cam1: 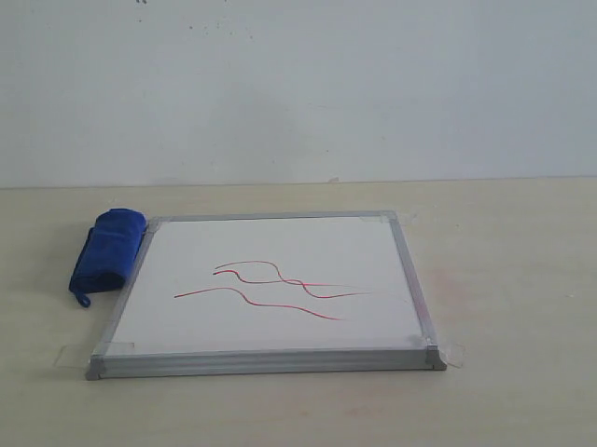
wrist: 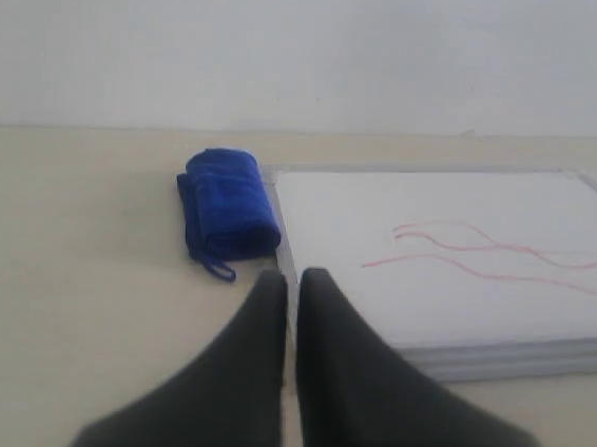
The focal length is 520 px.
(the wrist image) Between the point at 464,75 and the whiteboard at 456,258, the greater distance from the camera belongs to the point at 464,75.
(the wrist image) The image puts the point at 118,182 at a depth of 21.5 inches.
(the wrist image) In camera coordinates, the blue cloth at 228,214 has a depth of 17.7 inches.
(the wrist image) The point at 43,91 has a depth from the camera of 23.8 inches.
